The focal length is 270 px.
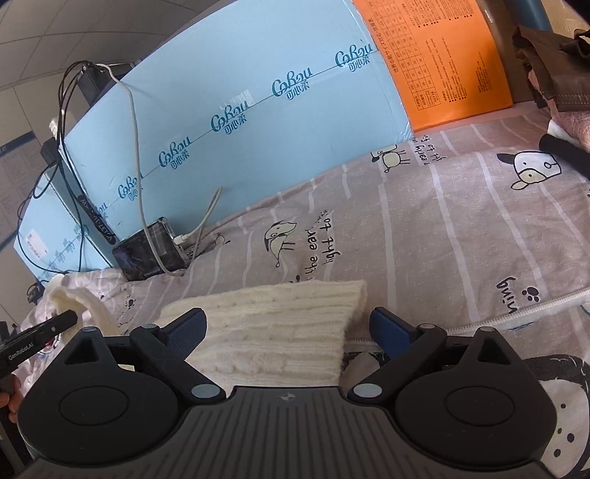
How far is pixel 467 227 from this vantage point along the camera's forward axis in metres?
0.160

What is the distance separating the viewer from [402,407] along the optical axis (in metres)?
0.050

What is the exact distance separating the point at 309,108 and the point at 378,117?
0.301 feet

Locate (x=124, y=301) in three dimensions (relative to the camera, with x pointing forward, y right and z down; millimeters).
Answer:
(366, -246, 85)

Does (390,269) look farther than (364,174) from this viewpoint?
No

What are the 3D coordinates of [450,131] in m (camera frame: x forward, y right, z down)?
(0.286, 0.210, -0.146)

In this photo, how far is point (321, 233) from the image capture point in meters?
0.223

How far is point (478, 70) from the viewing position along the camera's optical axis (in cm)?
27.1

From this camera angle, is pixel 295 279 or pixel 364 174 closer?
pixel 295 279

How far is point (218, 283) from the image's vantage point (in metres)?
0.273

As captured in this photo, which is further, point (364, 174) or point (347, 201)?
point (364, 174)

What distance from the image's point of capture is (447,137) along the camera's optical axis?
28.3cm

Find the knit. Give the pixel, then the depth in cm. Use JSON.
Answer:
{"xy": [273, 332], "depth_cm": 15.5}

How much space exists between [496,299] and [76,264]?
0.666 metres

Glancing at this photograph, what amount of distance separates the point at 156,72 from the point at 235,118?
4.91 inches

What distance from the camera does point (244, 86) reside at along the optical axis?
291mm

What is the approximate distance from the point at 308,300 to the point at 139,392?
122 mm

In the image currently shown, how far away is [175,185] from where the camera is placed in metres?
0.349
